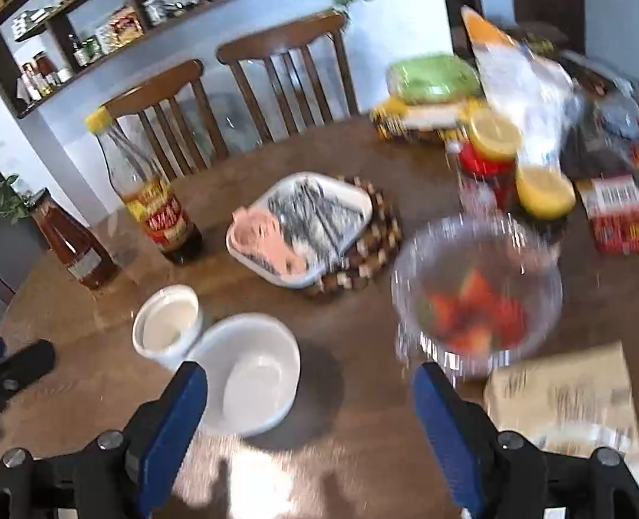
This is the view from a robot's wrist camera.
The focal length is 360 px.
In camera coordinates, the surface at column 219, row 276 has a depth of 443 mm.
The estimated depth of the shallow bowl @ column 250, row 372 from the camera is 331 mm.
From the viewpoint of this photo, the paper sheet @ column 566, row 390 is 190 mm away.
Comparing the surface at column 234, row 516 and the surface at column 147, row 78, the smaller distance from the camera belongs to the surface at column 234, row 516.
